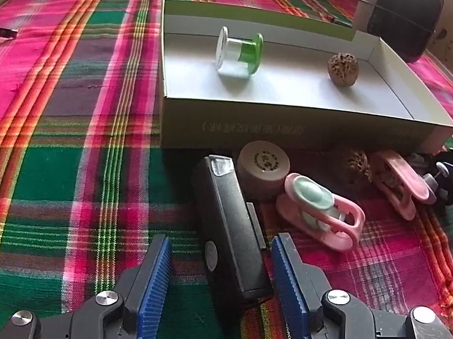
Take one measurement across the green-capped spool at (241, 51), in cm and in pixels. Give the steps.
Real size ~ 3.4 cm
Edge pixels: (216, 46), (261, 56)
Apparent size = sqrt((261 - 216)**2 + (56 - 46)**2) = 46 px
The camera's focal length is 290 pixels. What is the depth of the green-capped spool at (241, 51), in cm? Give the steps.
Distance from the camera = focal length * real size / apparent size = 290 * 3.4 / 46 = 21.4 cm
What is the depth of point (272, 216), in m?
0.149
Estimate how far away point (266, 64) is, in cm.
24.2
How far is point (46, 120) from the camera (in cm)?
16.1
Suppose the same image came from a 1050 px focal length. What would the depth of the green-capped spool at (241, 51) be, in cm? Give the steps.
Distance from the camera = focal length * real size / apparent size = 1050 * 3.4 / 46 = 77.6 cm
